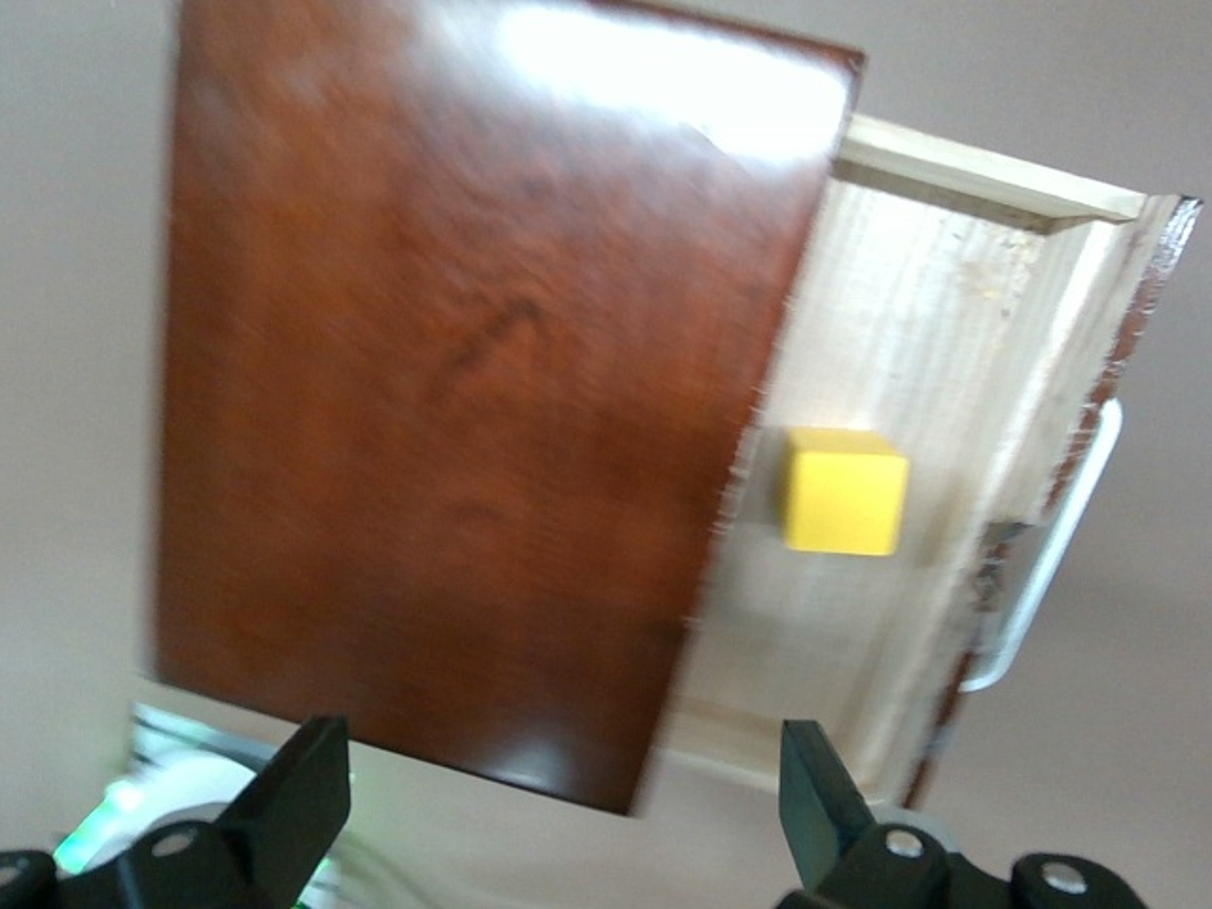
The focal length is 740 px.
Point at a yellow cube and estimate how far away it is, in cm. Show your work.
Pixel: (847, 478)
Edge pixels: (784, 487), (904, 495)
Size in the image = √((904 - 784)² + (495 - 487)²) = 120 px
Physical size ≈ 5.4 cm
Depth = focal length · physical size / size in the image = 740 · 5.4 / 120 = 33.3 cm
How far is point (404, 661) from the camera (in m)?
0.344
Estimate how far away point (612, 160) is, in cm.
27.3
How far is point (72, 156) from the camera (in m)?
0.512
